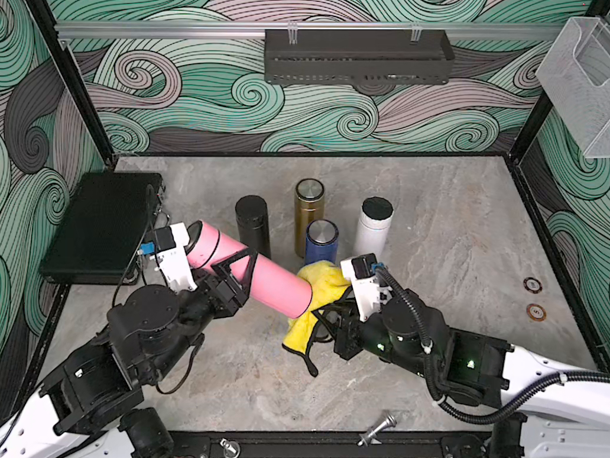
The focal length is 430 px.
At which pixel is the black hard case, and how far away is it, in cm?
(91, 203), 105.3 cm
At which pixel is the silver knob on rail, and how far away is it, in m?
(232, 451), 0.725 m
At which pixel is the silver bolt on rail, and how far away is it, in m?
(372, 436), 0.765 m
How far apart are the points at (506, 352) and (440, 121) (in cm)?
79.6
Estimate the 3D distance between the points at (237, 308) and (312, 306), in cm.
15.9
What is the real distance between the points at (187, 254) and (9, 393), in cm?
59.5
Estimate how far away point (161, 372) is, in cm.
49.6
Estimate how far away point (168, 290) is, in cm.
47.6
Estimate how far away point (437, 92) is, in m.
1.131
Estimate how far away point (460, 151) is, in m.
1.286
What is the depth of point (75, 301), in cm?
95.1
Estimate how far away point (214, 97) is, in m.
1.139
